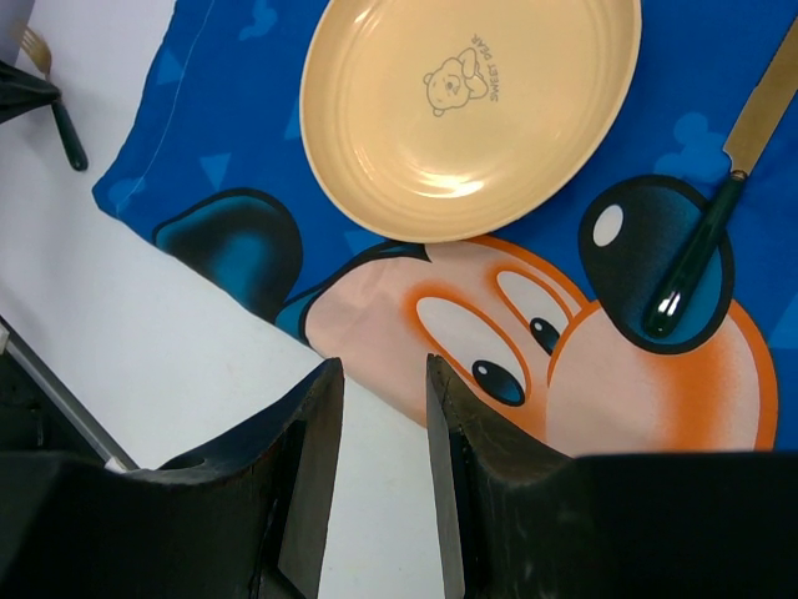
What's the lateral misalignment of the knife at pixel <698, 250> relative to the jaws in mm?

right 146 mm

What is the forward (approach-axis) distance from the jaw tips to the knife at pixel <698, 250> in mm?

86 mm

